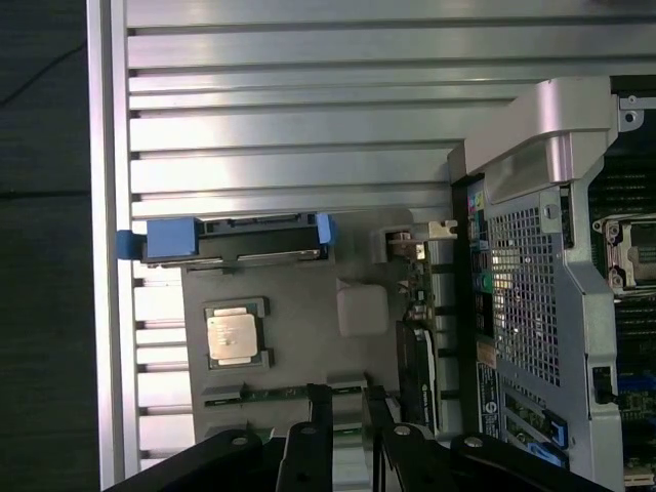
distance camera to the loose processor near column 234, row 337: 0.356 metres
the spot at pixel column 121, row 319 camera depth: 0.375 metres
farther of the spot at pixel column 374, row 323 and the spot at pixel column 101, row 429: the spot at pixel column 101, row 429
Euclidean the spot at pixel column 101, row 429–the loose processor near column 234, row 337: 0.157 metres
